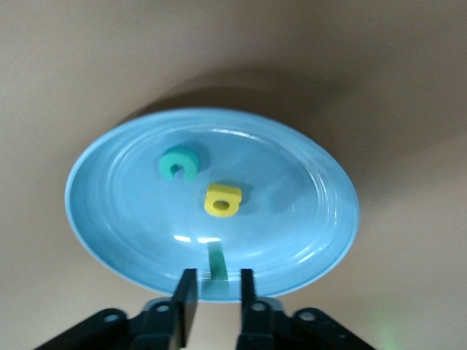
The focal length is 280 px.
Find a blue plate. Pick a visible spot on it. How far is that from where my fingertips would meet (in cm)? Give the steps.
Where the fingertips would meet: pixel (218, 285), depth ≈ 16.4 cm
Blue plate: pixel (143, 222), depth ≈ 21.8 cm
Ahead = object depth - fingertip depth = 21.8 - 16.4 = 5.4 cm
Right of the fingertips ≈ -6.1 cm
Down from the fingertips ≈ -2.8 cm
Straight-line distance = sqrt(ahead^2 + right^2 + down^2) = sqrt(5.4^2 + (-6.1)^2 + (-2.8)^2) = 8.6 cm
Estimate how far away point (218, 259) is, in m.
0.224
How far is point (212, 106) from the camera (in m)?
0.161
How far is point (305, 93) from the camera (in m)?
0.157
